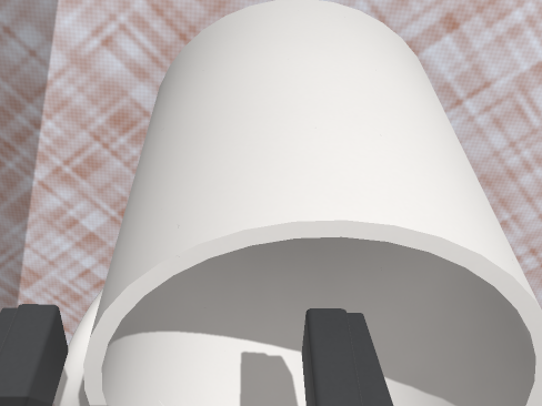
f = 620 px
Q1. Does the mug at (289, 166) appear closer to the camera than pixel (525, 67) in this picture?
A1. Yes.

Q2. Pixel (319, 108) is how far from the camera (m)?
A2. 0.108

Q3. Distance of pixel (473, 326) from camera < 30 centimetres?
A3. Yes.

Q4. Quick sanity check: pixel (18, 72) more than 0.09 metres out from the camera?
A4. Yes.

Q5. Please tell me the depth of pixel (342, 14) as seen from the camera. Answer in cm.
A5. 14.6

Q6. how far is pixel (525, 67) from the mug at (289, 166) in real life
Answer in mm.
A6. 99

